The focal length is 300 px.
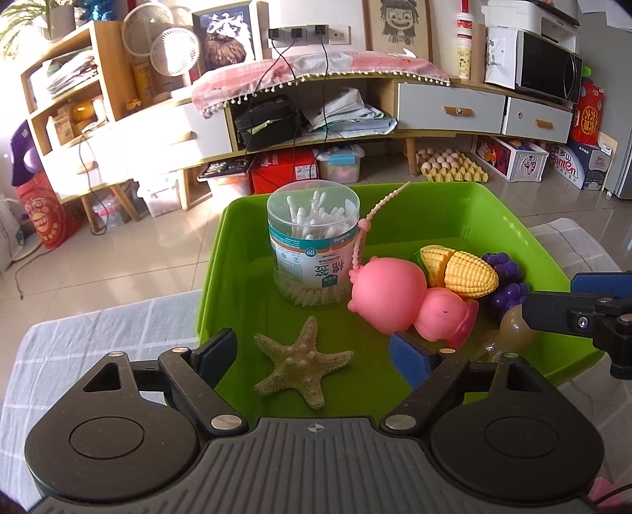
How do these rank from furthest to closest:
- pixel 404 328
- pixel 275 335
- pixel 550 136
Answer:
pixel 550 136
pixel 275 335
pixel 404 328

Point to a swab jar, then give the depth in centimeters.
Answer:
[312,245], 19.4 centimeters

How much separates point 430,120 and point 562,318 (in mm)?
1007

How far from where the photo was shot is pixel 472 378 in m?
0.084

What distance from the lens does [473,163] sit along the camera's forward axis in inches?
43.01

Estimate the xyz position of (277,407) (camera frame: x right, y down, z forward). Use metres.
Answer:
(-0.024, 0.092, 0.177)

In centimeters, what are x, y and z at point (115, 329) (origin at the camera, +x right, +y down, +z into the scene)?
(-19.3, 6.1, 23.3)

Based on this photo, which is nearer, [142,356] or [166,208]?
[142,356]

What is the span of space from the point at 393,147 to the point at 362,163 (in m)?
0.172

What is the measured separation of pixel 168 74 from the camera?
2.603 ft

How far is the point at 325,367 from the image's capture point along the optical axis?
0.617ft

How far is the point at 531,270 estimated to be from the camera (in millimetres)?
196

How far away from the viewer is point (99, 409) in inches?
2.03

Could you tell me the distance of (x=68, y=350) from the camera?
214 millimetres

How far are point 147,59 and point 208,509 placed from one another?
1250mm

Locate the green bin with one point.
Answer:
(494,222)

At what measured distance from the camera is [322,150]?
99.5 centimetres

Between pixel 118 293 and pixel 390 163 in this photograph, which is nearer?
pixel 118 293

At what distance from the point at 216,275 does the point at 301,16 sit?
1142 millimetres
